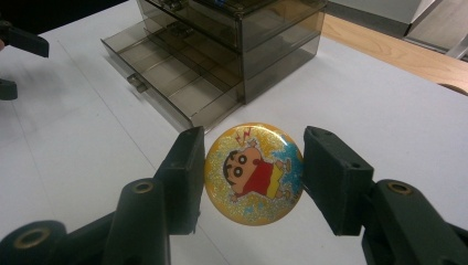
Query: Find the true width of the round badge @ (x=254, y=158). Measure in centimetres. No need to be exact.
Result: 4
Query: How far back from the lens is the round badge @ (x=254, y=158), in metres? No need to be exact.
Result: 0.09
